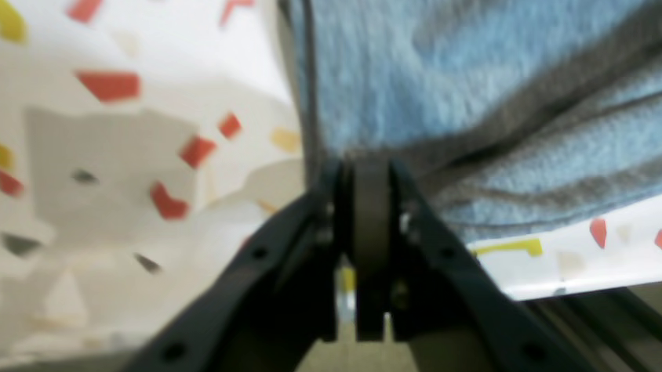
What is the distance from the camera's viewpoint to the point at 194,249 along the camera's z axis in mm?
140

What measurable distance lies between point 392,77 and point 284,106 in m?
0.034

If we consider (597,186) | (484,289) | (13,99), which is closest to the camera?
(484,289)

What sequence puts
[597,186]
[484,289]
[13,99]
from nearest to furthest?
1. [484,289]
2. [13,99]
3. [597,186]

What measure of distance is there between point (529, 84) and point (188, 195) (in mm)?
117

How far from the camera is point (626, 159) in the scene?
154mm

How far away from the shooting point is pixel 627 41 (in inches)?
5.57

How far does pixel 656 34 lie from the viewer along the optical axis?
142 mm

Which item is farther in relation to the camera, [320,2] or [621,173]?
[621,173]

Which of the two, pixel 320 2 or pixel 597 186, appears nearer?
pixel 320 2

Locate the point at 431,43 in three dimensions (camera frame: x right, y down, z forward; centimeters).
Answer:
(3.0, -4.3, 13.0)

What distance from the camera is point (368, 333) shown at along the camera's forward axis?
0.322 ft

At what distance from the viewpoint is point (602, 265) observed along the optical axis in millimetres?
164

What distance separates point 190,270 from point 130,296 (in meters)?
0.020

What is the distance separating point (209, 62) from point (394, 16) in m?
0.054

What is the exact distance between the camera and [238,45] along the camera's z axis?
0.399ft

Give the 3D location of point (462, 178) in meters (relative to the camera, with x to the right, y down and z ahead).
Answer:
(0.046, -0.003, 0.147)

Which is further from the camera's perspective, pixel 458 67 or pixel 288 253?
pixel 458 67

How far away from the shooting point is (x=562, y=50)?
0.457 feet

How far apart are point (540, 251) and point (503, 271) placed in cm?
1.7

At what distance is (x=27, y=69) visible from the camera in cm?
11.7

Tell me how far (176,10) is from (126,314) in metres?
0.094

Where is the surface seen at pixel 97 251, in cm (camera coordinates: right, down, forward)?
(-7.2, 2.1, 13.6)
